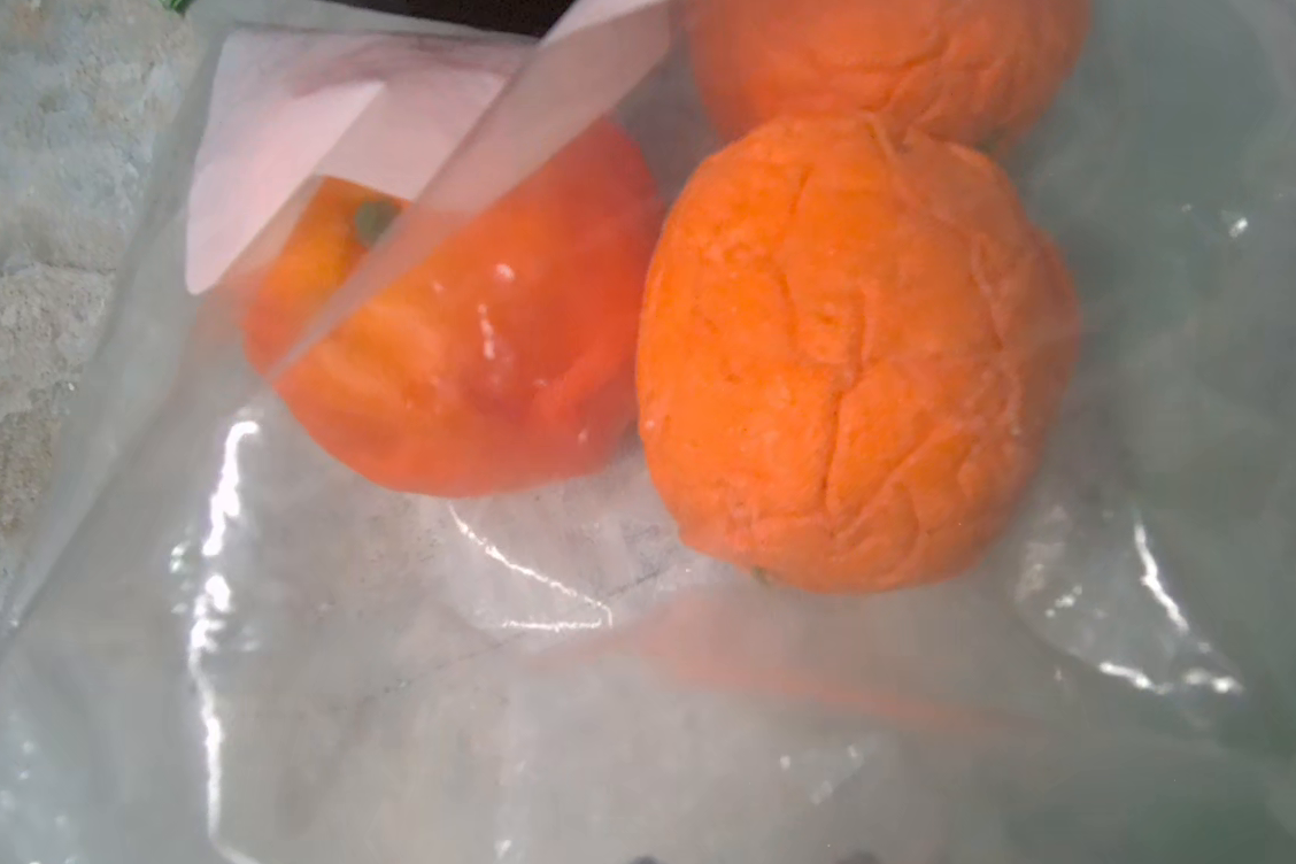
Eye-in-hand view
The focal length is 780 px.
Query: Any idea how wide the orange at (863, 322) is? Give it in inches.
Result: approximately 2.4 inches
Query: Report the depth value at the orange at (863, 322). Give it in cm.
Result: approximately 10.1 centimeters
